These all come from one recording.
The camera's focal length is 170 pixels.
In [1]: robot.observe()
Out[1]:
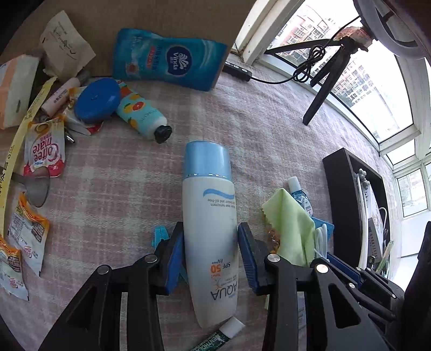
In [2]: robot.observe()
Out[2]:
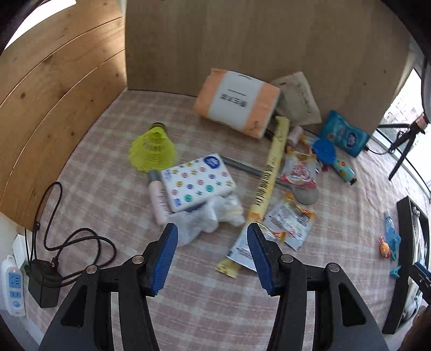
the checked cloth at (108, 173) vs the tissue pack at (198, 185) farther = The checked cloth
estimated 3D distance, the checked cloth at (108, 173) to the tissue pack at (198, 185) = 14.2 cm
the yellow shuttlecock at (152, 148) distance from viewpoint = 19.7 cm
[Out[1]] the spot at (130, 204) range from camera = 11.9 cm
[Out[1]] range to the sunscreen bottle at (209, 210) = 10.6 cm
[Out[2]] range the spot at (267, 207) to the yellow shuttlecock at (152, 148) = 16.5 cm
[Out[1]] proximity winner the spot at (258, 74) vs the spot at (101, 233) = The spot at (101, 233)
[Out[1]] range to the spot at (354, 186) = 17.0 cm
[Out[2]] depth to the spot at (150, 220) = 18.5 cm
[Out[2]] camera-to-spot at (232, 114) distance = 21.4 cm
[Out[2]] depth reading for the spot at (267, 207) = 20.4 cm
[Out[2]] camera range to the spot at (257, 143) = 25.0 cm
